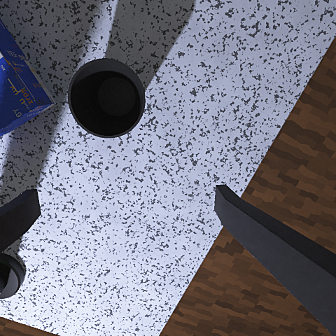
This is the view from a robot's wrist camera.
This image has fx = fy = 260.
1. Which would the camera see as farther away: the cup @ (106, 98) or the box @ (2, 74)?
cup
2. Under 200 mm from the camera, the spot at pixel (107, 41)?
No.
3. What's the depth to the spot at pixel (122, 319)? Report lengths in millimeters.
516
4. is the camera less than 590 mm away from the spot at pixel (309, 128)
No.
5. how far away is the box @ (2, 74) from the cup @ (106, 98)
Report lengths in millimeters.
136
6. Please tell me the depth of the spot at pixel (17, 4) as seen from the camera. Report lengths in millimeters.
344
